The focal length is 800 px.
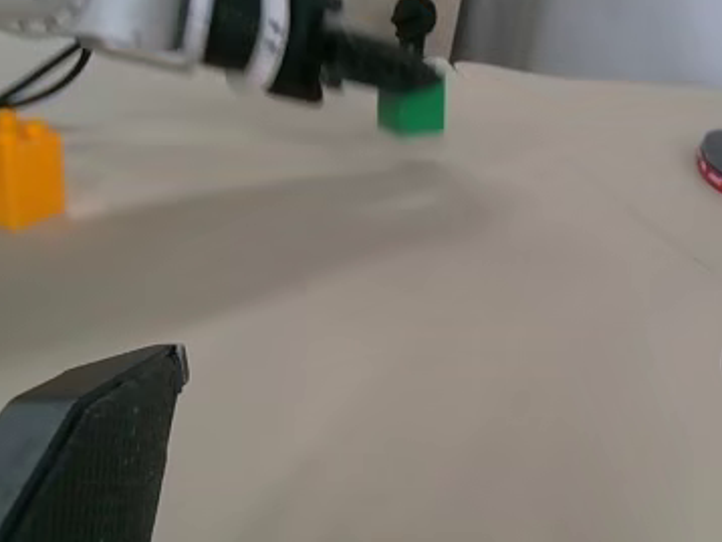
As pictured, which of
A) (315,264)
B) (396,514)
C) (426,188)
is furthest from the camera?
(426,188)

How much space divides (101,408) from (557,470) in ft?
0.684

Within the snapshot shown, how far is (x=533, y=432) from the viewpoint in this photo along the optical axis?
275 millimetres

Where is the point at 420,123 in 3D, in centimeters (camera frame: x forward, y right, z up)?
(52.2, 3.9, 9.6)

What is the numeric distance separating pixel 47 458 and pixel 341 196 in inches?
14.49

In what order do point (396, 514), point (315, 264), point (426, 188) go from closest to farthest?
point (396, 514) → point (315, 264) → point (426, 188)

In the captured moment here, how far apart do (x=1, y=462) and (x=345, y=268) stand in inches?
11.65

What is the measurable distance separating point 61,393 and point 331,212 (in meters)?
0.337

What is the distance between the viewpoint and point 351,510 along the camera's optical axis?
232 mm

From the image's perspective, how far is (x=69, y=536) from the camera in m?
0.070

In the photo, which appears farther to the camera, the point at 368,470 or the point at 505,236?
the point at 505,236

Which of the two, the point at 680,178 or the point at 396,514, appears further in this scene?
the point at 680,178

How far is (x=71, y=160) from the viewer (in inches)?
16.83

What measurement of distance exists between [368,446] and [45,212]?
200 millimetres

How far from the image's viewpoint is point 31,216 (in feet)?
1.194

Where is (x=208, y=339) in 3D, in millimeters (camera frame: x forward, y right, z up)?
(304, -57, -26)

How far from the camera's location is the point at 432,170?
487mm

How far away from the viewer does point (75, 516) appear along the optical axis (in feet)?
0.233

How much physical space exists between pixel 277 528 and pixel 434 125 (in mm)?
359

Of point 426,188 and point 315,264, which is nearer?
point 315,264

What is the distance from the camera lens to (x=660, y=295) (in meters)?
0.383

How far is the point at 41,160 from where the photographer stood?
359 mm

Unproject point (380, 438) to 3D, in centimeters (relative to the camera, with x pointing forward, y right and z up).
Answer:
(26.3, 0.7, -5.5)
